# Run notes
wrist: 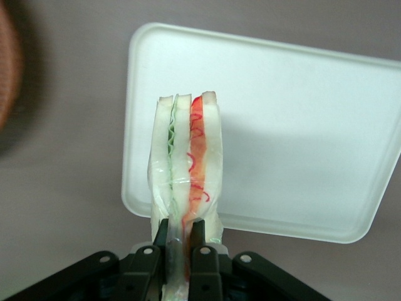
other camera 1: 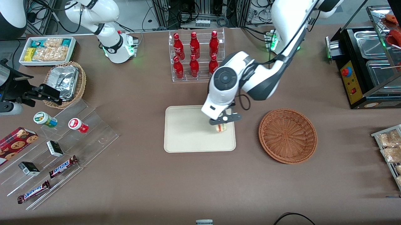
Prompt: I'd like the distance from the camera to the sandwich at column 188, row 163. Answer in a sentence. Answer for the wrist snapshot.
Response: The depth is 16.3 cm.

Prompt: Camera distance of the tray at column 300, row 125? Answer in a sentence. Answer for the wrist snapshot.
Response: It's roughly 33.5 cm from the lens.

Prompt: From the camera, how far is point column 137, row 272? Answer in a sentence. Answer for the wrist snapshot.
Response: It's about 9.6 cm away.

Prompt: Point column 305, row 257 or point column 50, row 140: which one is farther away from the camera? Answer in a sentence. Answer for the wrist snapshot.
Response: My answer is point column 305, row 257.

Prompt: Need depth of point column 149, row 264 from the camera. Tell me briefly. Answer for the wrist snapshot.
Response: Close to 10.7 cm.

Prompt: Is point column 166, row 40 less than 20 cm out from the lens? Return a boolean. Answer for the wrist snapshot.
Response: false

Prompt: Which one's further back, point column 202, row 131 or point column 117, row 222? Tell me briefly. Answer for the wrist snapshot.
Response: Probably point column 117, row 222.

